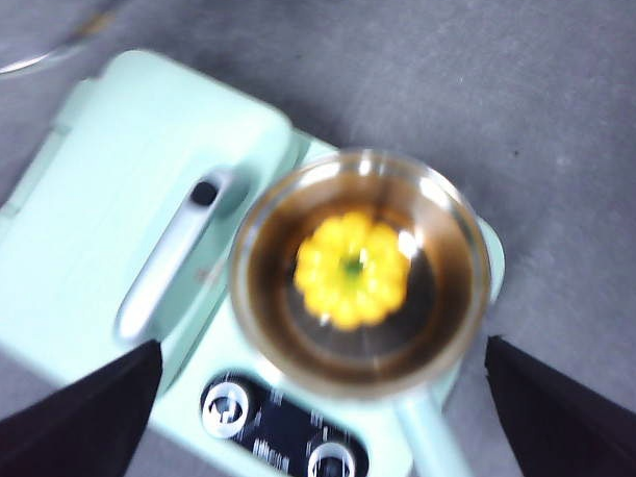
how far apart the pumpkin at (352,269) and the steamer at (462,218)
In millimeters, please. That's roughly 80 millimeters.
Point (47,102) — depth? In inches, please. Roughly 18.3 inches from the viewpoint.
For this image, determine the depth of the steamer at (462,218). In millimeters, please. Approximately 263 millimeters.
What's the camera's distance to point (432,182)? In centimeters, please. The depth is 27.0 centimeters.
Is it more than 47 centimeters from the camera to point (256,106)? No
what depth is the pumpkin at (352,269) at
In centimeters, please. Its depth is about 30.7 centimeters.
